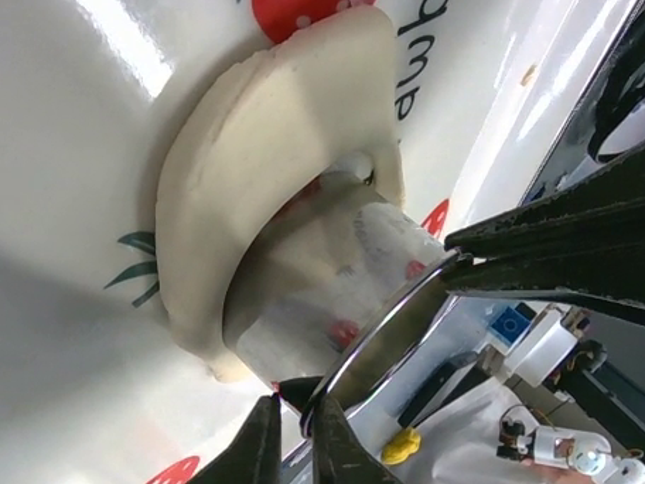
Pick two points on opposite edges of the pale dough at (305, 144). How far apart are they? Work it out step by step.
Physical span ~ 6.4 cm
Edges: (163, 299), (393, 51)
Apparent span = sqrt((393 - 163)**2 + (299 - 51)**2) = 338 px
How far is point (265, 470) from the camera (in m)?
0.098
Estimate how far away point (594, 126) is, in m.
0.336
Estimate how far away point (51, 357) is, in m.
0.111
